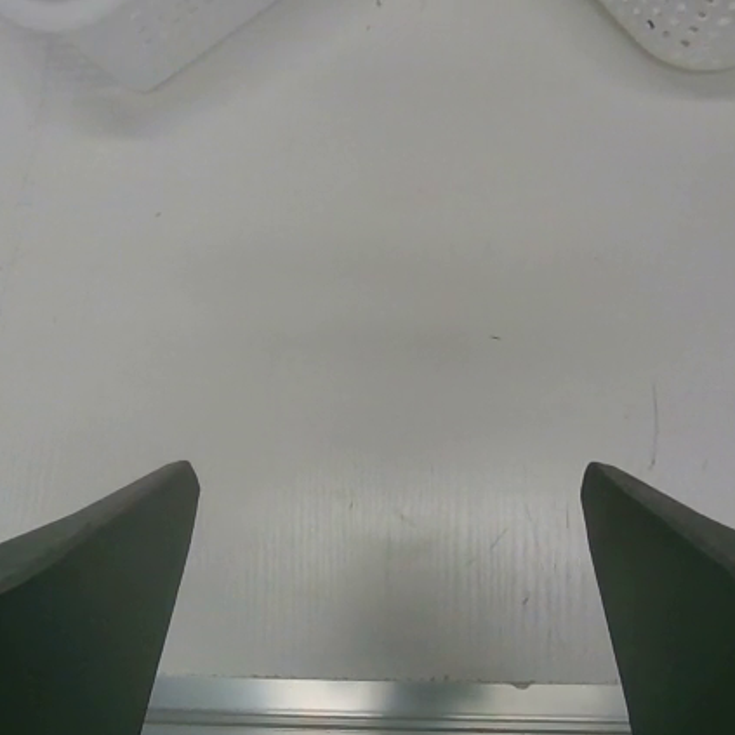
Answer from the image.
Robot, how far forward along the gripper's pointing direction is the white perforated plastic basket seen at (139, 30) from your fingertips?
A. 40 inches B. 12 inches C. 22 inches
B
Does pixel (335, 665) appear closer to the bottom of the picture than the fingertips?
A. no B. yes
B
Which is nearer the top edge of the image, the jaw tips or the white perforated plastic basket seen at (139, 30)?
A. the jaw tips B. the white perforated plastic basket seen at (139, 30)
B
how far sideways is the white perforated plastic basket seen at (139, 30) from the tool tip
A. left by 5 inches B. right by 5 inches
A
